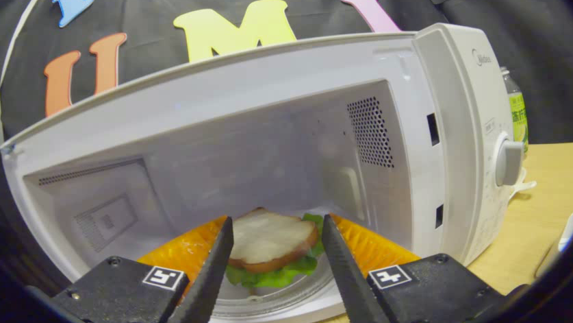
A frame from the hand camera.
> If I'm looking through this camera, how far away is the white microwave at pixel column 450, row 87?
Somewhere near 111mm.
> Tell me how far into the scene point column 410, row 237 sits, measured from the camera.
Close to 154mm.
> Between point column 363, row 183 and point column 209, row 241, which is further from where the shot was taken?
Point column 363, row 183 is deeper.
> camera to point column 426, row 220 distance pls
149mm.
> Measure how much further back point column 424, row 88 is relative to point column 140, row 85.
Roughly 39mm.
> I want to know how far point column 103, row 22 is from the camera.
Depth: 341mm.
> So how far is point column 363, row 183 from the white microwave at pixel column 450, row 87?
~133mm
